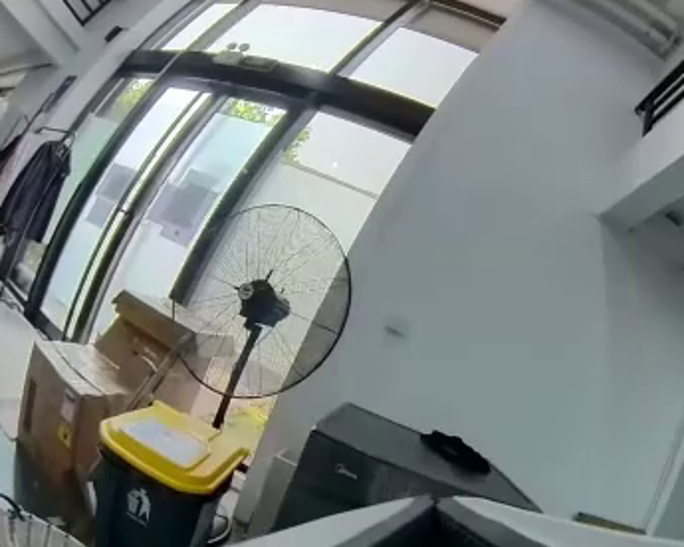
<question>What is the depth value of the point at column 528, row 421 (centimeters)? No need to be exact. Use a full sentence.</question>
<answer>Seen from the camera, the point at column 528, row 421 lies at a depth of 113 centimetres.</answer>
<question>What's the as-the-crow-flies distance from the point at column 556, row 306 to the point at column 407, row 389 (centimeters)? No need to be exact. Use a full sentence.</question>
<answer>A straight line from the point at column 556, row 306 to the point at column 407, row 389 would be 89 centimetres long.</answer>
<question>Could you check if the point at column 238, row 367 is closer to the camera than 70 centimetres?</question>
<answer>No</answer>
